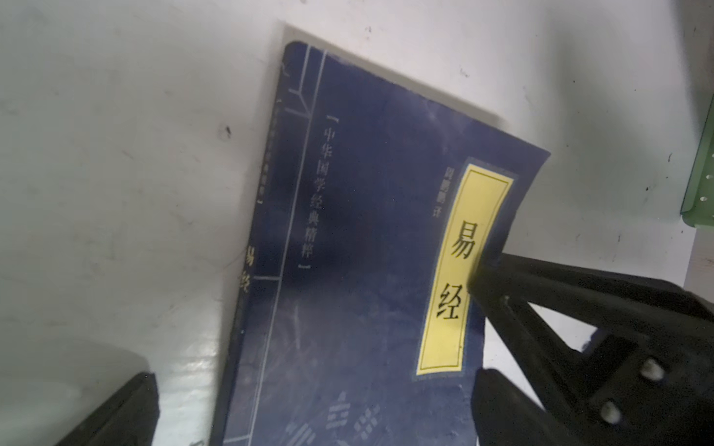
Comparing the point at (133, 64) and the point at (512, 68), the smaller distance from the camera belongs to the point at (133, 64).
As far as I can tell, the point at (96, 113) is 7.2 cm from the camera.
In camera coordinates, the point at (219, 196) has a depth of 9.6 cm.
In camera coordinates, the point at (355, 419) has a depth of 14.2 cm.
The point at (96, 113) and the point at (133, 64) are 1.5 cm apart.
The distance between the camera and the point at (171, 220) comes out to 8.9 cm.
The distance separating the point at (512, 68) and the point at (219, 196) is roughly 16.0 cm.
